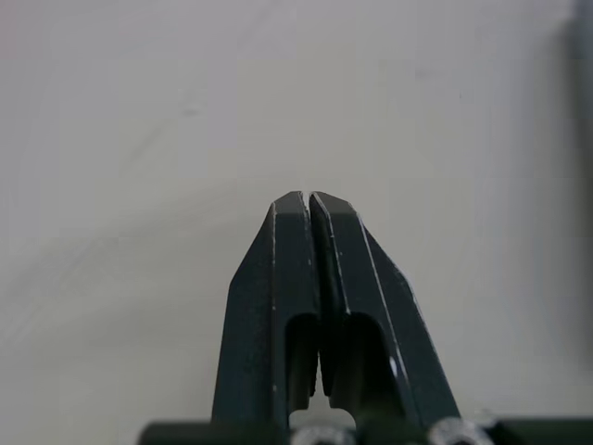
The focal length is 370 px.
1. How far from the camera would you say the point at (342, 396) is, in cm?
6.7cm
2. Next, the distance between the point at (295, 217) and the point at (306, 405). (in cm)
3.6cm
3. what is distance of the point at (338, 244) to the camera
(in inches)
2.7in
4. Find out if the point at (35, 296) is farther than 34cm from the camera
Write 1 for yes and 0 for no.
0
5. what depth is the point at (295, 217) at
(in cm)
7.4cm
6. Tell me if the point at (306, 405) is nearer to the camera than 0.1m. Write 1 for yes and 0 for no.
1
